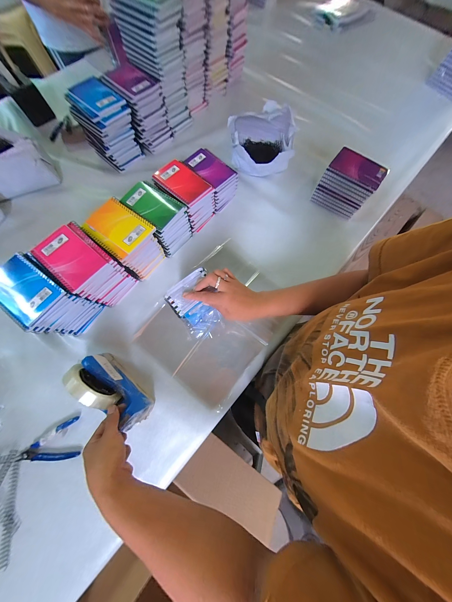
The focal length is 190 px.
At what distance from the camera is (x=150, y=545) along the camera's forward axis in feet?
0.708

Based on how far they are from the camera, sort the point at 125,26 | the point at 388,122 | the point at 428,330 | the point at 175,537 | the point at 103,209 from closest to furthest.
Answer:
the point at 428,330
the point at 175,537
the point at 103,209
the point at 125,26
the point at 388,122

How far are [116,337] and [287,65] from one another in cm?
119.2

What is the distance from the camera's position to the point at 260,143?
61.3 cm

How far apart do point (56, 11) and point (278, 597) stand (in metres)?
1.399

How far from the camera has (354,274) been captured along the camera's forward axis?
339 millimetres

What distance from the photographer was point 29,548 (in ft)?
1.129

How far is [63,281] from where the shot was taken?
357mm

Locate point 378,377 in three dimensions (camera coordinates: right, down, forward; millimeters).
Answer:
(138, 70, 175)

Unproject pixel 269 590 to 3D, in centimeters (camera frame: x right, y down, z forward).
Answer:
(3.6, 24.5, 16.3)

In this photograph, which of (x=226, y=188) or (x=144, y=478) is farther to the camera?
(x=226, y=188)

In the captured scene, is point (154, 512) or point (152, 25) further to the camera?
point (152, 25)

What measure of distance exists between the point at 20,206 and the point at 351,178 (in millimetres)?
895

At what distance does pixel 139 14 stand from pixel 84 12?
1.348ft

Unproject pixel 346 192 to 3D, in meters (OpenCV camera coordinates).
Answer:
(0.317, -0.285, 0.508)

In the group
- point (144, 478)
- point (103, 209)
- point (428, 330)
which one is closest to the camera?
point (428, 330)

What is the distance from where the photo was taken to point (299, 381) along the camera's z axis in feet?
0.842

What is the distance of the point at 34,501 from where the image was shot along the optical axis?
0.370 m

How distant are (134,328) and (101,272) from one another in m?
0.156

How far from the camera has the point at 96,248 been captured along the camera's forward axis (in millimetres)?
385

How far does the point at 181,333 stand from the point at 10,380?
0.363 m

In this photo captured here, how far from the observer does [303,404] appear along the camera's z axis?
0.747 feet

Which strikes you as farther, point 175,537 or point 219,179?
point 219,179
